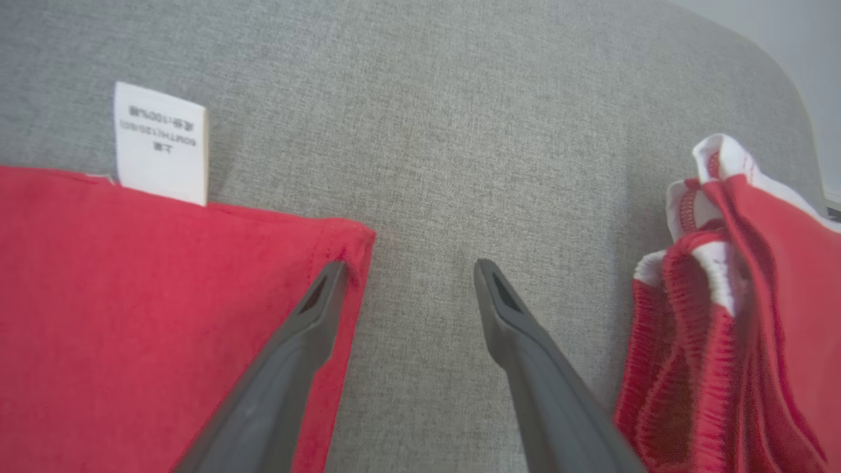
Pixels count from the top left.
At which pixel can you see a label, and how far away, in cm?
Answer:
161,140, 9.4 centimeters
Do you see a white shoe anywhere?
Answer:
no
